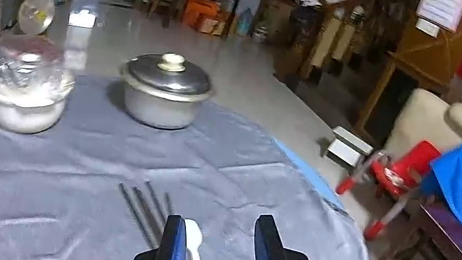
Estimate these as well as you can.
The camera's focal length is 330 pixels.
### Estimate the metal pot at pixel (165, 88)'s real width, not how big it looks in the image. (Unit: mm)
195 millimeters

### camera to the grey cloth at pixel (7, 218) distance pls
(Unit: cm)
38.2 centimeters

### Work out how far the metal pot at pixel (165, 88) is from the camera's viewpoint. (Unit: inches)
26.2 inches

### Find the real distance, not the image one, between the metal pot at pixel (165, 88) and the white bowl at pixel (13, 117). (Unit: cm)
31.0 centimeters

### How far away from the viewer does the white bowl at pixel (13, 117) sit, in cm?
50.8 centimeters

